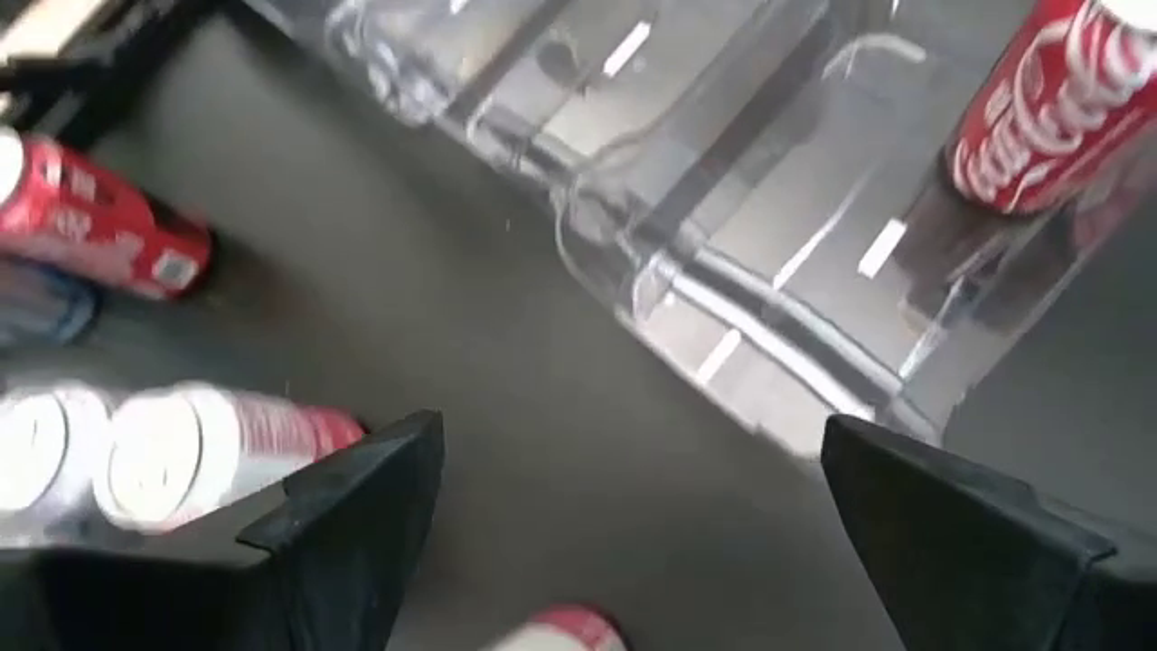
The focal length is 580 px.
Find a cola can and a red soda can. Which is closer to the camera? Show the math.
Cola can: pixel (206, 442), depth ≈ 25.6 cm
Red soda can: pixel (1062, 109), depth ≈ 22.5 cm
Comparison: 22.5 < 25.6
Answer: red soda can
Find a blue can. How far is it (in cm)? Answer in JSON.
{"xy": [46, 299], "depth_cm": 41.5}
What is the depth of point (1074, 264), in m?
0.29
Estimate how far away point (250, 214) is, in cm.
43.7
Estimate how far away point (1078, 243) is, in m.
0.30
